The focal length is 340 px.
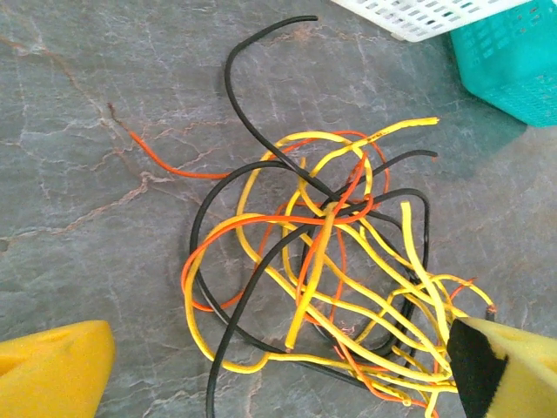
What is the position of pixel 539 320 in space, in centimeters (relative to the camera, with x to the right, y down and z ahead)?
(25.2, 10.6, 32.3)

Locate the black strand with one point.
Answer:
[230, 78]

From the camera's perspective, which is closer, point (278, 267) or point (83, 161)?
point (83, 161)

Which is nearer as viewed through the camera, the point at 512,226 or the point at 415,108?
the point at 415,108

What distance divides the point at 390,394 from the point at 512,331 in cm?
11.7

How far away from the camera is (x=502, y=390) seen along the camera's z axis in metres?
0.072

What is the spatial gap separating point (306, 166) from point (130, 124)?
3.91 inches

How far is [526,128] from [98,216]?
0.503 metres

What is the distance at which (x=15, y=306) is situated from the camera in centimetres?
11.4

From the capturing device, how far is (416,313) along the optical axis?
0.226 metres

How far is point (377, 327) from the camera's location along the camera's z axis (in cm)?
20.4

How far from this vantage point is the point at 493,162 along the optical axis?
35.2 cm

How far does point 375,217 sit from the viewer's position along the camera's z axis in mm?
216

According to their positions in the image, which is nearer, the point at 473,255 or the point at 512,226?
the point at 473,255

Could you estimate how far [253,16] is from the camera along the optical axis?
0.687 ft

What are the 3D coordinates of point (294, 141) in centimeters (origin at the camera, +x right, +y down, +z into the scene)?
(1.2, -4.0, 20.2)

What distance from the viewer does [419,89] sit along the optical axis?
30.3 centimetres

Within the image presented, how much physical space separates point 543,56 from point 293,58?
0.696 ft
